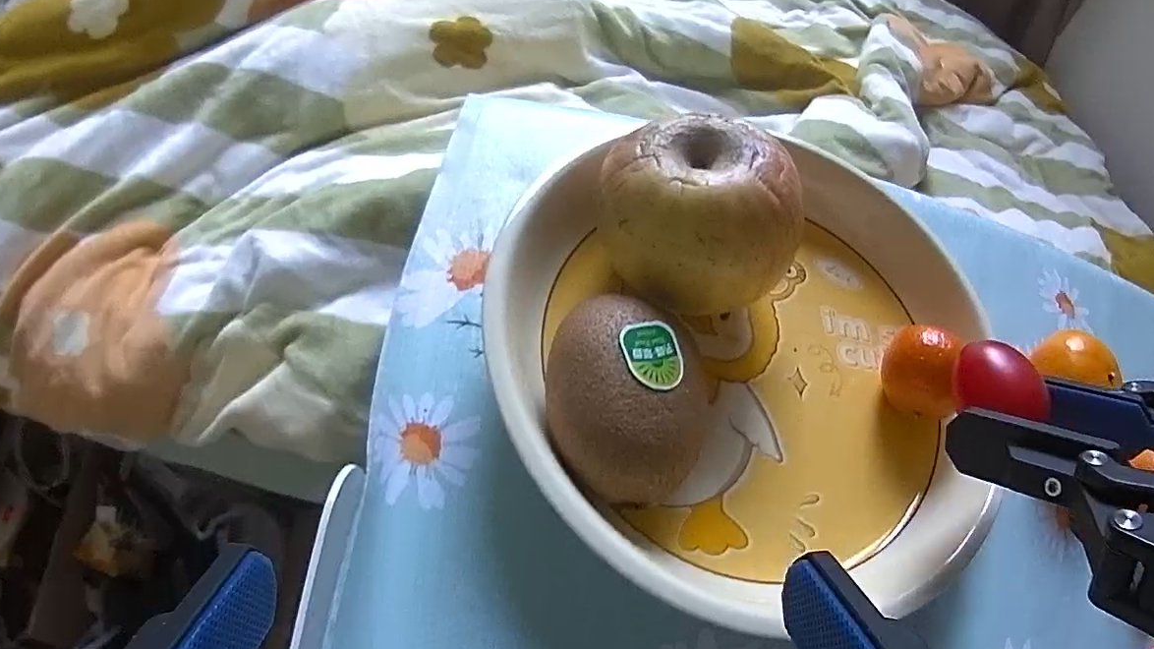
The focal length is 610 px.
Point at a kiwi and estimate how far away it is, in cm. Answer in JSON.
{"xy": [625, 418], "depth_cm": 16.0}
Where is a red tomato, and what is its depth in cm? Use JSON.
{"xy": [997, 378], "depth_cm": 13.2}
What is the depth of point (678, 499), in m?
0.186
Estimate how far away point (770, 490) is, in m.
0.189
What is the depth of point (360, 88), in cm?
52.4
